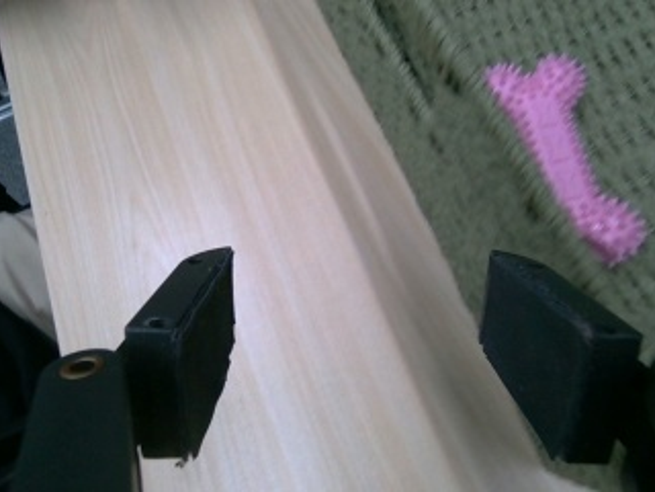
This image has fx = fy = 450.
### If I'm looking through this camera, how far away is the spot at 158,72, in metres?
0.316m

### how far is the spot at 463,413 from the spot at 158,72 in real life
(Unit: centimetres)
29.6cm

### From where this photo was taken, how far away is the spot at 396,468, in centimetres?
21.8cm

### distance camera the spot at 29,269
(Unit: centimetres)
36.4cm

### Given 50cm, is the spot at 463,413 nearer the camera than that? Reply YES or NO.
YES

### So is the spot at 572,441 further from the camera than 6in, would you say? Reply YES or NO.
NO

